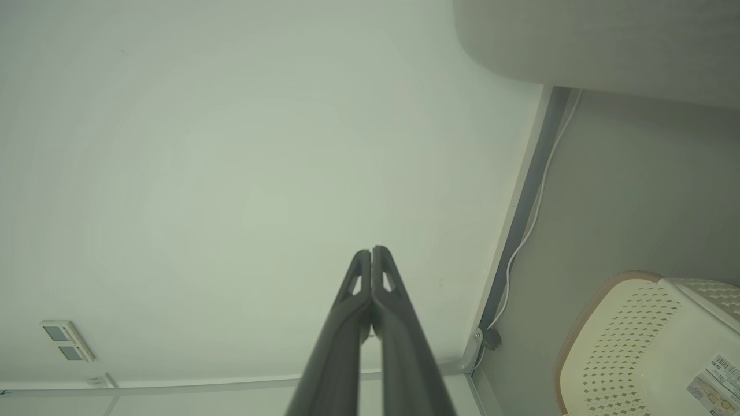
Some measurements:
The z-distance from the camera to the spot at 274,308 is 86.2 centimeters.
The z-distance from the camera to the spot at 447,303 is 94.5 centimeters.
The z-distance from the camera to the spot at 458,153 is 69.0 centimeters.
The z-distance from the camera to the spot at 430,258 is 84.0 centimeters.
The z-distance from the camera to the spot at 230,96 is 57.1 centimeters.
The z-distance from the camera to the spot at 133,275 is 74.9 centimeters.
